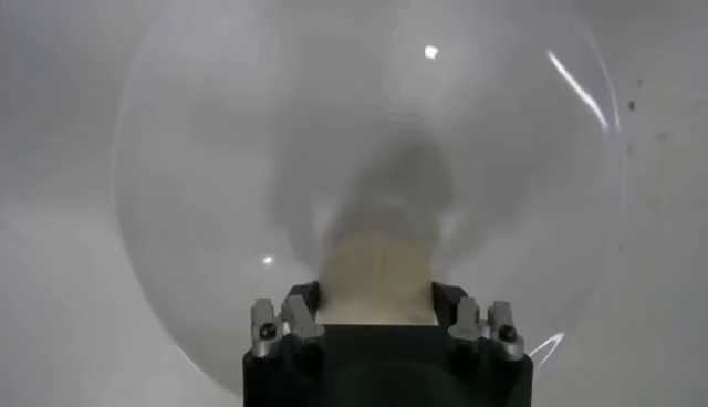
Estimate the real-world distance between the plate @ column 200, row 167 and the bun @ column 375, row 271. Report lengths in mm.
Approx. 129 mm

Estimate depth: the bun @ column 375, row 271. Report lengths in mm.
Approx. 225 mm

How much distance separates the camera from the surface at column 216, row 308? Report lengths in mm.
Approx. 236 mm

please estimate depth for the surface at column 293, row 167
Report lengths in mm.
Approx. 237 mm

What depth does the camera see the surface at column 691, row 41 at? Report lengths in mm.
Approx. 254 mm

